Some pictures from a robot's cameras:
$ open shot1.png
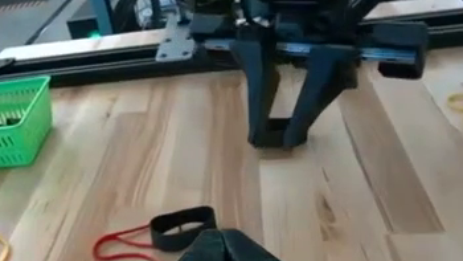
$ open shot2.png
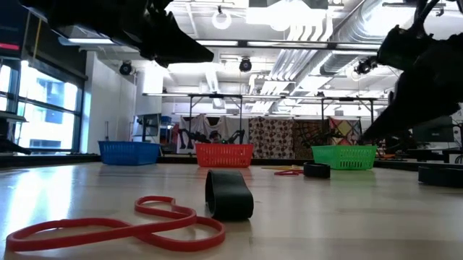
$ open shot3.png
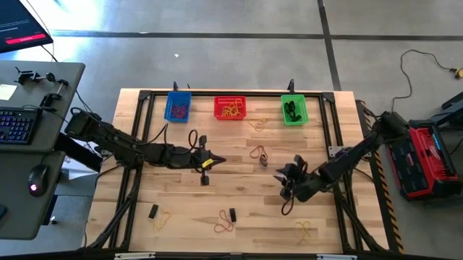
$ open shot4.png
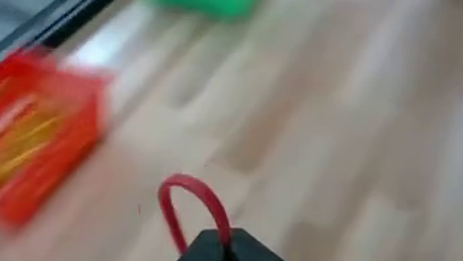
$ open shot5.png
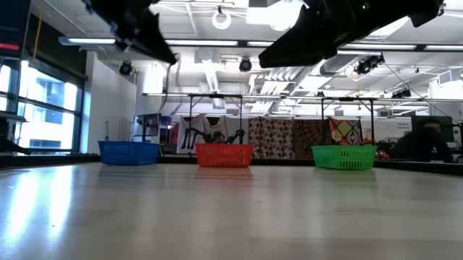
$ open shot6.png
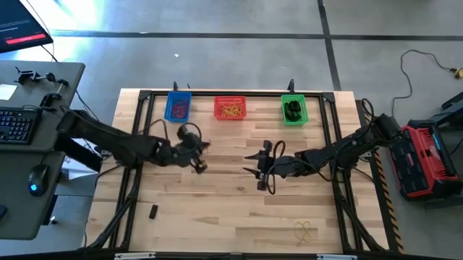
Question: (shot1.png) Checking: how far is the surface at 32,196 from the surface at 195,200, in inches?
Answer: Somewhere around 6.5 inches.

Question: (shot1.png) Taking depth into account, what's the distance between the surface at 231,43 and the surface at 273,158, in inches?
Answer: roughly 4.8 inches

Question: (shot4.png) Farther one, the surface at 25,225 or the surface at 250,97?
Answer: It's the surface at 250,97.

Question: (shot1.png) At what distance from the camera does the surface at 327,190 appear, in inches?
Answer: Its depth is about 14.7 inches.

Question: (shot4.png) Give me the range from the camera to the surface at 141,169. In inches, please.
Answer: I'd say 14.3 inches.

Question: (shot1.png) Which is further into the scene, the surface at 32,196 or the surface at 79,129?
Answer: The surface at 79,129, by depth.

